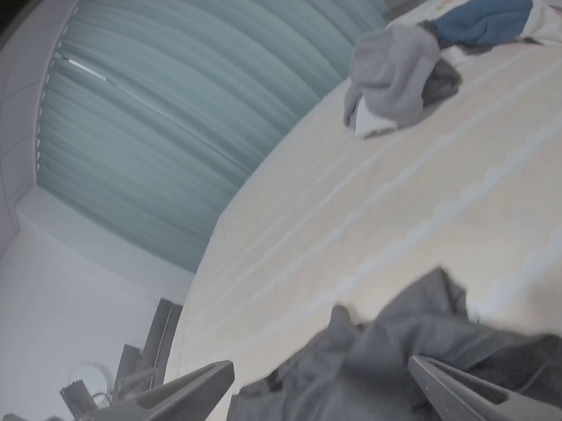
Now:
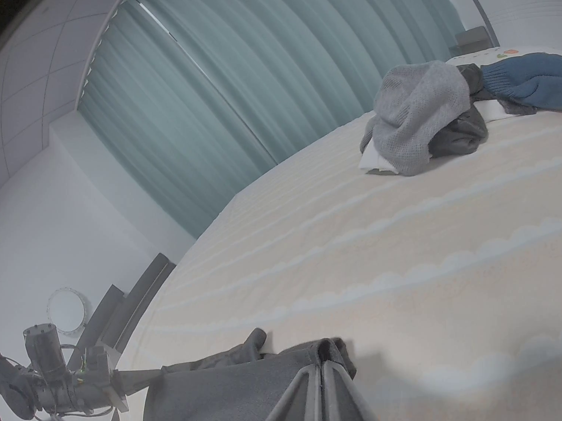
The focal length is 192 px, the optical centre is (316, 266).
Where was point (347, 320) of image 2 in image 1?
[428, 255]
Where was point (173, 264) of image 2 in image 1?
[179, 304]
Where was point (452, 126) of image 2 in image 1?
[433, 74]
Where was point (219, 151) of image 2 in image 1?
[191, 179]
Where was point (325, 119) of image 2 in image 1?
[285, 117]
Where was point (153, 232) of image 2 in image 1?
[150, 280]
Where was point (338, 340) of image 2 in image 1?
[432, 273]
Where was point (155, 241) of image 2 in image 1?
[154, 288]
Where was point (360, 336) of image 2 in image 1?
[450, 261]
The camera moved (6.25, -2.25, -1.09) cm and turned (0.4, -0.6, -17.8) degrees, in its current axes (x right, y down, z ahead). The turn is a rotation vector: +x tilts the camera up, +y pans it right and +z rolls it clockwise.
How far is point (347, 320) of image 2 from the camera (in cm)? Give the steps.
Match in image 1: (428, 255)
Lens distortion: too large to triangulate
Depth: about 14.5 cm
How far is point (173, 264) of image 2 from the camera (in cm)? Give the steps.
Match in image 1: (179, 304)
Lens distortion: too large to triangulate
Depth: about 201.3 cm
